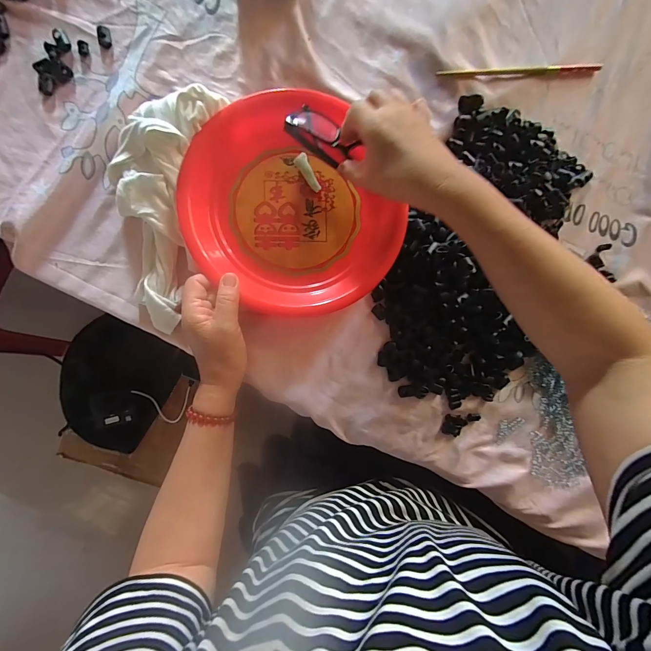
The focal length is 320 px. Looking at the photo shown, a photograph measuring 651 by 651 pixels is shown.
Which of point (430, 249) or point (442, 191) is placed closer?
point (442, 191)

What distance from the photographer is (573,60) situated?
16.34 inches

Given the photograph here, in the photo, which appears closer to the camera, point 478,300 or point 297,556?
point 297,556

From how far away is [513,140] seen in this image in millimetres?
403

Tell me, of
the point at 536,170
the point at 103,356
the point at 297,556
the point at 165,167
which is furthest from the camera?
the point at 103,356

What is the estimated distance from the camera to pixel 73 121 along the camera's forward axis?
0.383 m

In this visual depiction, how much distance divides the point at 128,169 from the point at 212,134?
0.102 m

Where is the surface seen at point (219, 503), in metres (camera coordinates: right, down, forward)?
(-0.118, 0.198, 0.362)

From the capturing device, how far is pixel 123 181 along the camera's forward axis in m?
0.356

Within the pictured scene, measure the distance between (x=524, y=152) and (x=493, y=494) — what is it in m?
0.441

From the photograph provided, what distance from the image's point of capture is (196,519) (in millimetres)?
343

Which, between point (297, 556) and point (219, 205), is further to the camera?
point (219, 205)

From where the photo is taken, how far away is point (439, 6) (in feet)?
1.318

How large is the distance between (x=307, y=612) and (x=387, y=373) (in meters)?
0.258

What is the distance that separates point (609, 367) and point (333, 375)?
266 millimetres

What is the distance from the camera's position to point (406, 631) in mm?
194

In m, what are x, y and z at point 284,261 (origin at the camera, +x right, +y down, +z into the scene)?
(-0.050, -0.078, 0.394)

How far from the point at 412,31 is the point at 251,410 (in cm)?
66.8

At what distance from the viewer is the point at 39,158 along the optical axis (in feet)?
1.245

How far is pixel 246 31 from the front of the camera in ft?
1.295

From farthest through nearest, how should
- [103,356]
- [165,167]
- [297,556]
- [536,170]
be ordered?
[103,356] > [536,170] > [165,167] > [297,556]

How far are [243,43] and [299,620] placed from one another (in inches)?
22.54

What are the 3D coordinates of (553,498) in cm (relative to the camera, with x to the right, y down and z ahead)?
(30.2, 22.9, 43.1)
